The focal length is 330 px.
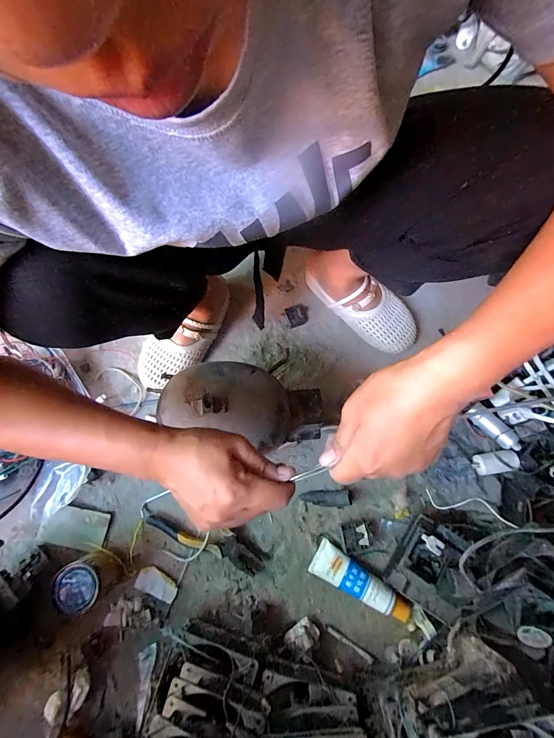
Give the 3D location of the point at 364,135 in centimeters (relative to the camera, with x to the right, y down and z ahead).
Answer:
(5.6, -15.0, 21.4)

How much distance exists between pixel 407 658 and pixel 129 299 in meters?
0.60

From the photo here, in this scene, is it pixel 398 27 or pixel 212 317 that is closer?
pixel 398 27

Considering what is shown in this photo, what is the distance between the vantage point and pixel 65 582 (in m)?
0.45

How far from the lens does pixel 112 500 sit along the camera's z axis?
56.6 centimetres

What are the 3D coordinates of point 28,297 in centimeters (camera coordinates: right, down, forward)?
(-16.8, -4.9, 22.6)

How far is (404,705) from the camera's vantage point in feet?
1.22

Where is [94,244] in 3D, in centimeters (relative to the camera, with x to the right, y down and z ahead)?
(-10.6, -7.2, 19.4)

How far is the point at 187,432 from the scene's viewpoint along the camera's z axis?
1.000 ft

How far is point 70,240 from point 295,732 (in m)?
0.54

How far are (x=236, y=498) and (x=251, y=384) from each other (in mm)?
208

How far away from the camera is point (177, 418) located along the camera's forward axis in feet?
1.39

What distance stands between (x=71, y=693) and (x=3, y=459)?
34.3 cm

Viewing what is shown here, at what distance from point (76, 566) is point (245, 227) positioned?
498mm

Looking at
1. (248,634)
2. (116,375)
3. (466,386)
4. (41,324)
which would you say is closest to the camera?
(466,386)

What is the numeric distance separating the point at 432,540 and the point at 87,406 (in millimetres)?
488

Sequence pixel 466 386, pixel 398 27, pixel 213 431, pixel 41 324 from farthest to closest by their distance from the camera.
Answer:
pixel 213 431 > pixel 41 324 > pixel 466 386 > pixel 398 27

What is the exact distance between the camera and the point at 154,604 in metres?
0.52

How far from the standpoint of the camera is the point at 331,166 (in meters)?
0.23

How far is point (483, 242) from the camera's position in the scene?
0.36 metres

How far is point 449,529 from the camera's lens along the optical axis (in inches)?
19.60

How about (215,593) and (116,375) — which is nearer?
(215,593)

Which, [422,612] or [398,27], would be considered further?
[422,612]
